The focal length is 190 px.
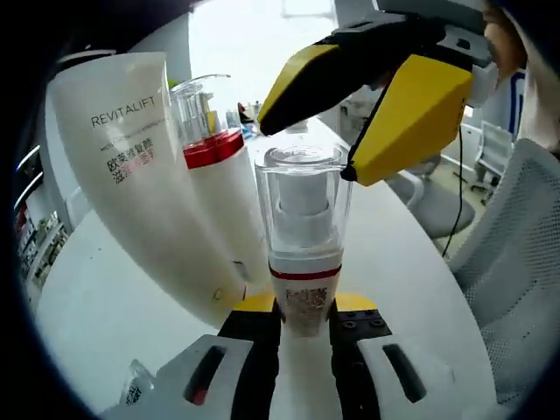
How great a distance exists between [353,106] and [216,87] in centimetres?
201.9

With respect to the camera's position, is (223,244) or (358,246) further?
(358,246)

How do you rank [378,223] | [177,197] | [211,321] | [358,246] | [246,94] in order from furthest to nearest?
1. [246,94]
2. [378,223]
3. [358,246]
4. [211,321]
5. [177,197]

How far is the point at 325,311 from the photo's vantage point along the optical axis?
0.283 ft

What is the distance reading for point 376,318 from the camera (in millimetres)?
74

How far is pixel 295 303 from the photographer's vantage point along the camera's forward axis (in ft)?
0.252

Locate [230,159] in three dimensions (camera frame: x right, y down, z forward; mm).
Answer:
(-36, -29, 91)

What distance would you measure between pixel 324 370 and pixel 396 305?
7.8cm

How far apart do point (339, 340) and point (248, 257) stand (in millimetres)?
84

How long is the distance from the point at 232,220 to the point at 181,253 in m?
0.042

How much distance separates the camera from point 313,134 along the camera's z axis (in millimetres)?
596

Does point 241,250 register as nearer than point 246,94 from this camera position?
Yes

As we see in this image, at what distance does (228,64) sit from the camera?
56.59 inches

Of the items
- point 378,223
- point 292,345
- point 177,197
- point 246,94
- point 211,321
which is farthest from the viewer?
point 246,94

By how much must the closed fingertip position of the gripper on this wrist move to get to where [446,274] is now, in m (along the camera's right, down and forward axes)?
(0.151, 0.009, 0.010)

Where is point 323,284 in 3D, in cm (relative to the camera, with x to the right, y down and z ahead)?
(1.0, 2.8, 6.9)

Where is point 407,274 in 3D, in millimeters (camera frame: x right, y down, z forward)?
(103, 56, 148)

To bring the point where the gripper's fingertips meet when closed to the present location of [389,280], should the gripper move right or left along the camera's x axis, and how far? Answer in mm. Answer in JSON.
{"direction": "right", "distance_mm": 86}

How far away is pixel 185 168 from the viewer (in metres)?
0.074

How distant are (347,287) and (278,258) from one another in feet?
0.364

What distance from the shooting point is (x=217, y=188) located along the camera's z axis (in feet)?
0.297

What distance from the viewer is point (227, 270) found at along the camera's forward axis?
0.101m

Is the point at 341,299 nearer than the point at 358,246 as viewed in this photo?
Yes

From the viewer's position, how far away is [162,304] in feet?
0.456

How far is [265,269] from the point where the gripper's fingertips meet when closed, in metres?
0.033

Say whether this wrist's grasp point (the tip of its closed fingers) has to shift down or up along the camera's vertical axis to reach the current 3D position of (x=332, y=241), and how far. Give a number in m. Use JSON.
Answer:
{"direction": "up", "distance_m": 0.041}

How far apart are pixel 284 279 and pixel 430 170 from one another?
4.173ft
